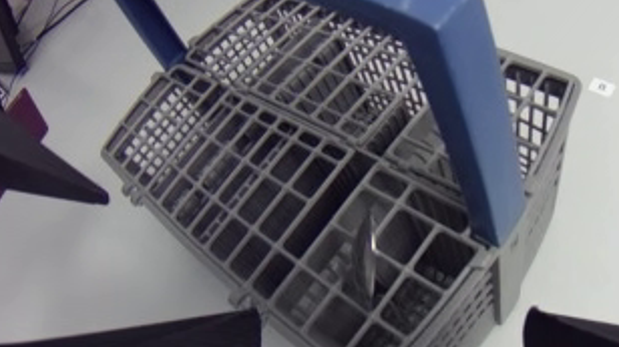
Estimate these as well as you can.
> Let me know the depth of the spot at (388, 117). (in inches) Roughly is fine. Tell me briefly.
Looking through the camera, the spot at (388, 117) is about 7 in away.
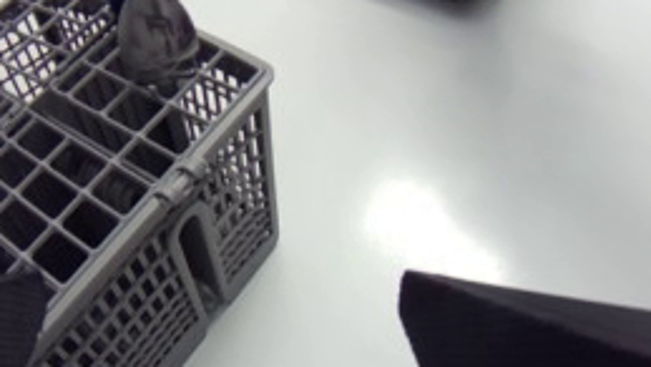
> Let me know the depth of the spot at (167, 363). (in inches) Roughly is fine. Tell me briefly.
Looking through the camera, the spot at (167, 363) is about 10 in away.
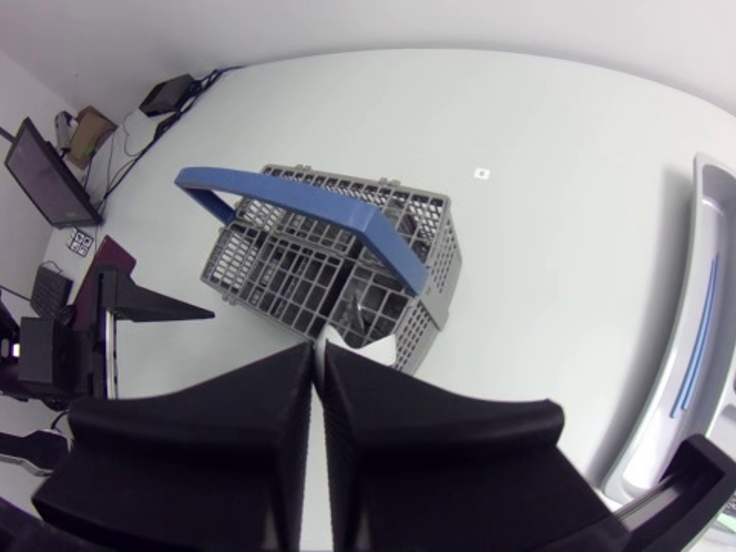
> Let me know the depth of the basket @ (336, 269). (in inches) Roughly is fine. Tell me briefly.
Looking through the camera, the basket @ (336, 269) is about 11 in away.
